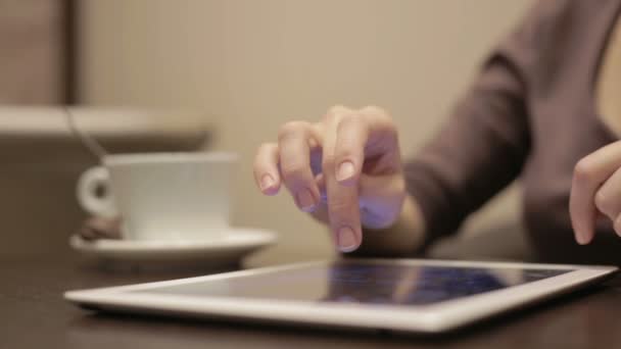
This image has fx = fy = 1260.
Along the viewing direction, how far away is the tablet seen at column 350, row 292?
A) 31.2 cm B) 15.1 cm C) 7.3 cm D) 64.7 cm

D) 64.7 cm

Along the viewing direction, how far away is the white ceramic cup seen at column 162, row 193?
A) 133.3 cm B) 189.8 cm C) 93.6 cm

C) 93.6 cm

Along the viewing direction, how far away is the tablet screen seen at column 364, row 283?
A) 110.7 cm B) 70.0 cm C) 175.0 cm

B) 70.0 cm

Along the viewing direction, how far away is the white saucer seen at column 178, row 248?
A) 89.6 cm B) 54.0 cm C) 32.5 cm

A) 89.6 cm

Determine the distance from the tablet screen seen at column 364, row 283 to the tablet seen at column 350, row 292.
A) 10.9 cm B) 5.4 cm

B) 5.4 cm

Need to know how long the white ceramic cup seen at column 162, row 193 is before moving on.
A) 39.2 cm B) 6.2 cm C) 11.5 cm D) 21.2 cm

C) 11.5 cm

